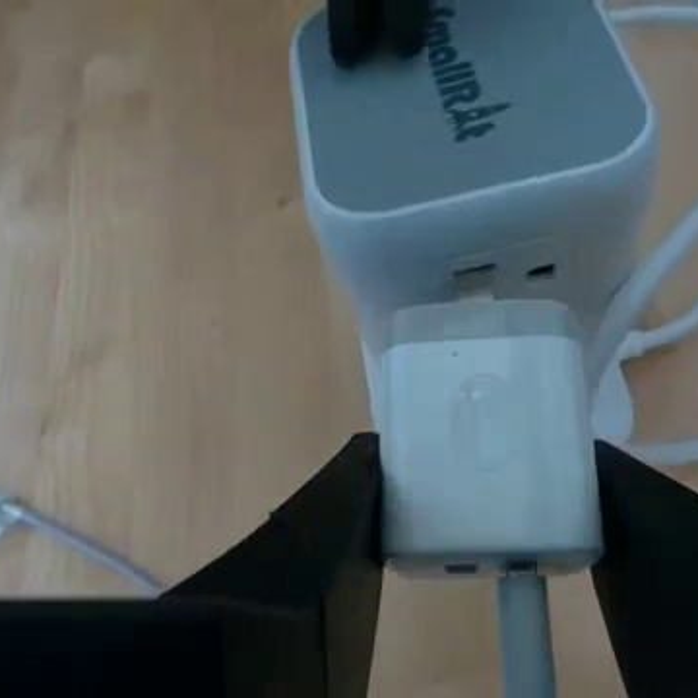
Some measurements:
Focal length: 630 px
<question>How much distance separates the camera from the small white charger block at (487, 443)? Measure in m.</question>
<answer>approximately 0.09 metres</answer>
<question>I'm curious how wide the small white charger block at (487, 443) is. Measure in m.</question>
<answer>approximately 0.03 metres</answer>
